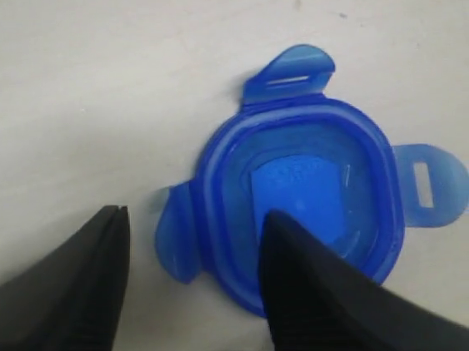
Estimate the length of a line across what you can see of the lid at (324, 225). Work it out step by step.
True span ≈ 8.6 cm
Edge pixels: (213, 135), (386, 275)
Span in pixels = sqrt((386 - 213)^2 + (275 - 135)^2) = 223 px
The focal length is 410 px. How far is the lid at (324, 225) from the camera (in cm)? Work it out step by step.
Distance = focal length * true span / span in pixels = 410 * 8.6 / 223 = 15.8 cm
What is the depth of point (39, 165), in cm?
14.6
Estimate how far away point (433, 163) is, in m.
0.173
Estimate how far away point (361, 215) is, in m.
0.163
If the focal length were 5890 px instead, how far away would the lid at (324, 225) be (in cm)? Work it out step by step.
Distance = focal length * true span / span in pixels = 5890 * 8.6 / 223 = 227.1 cm
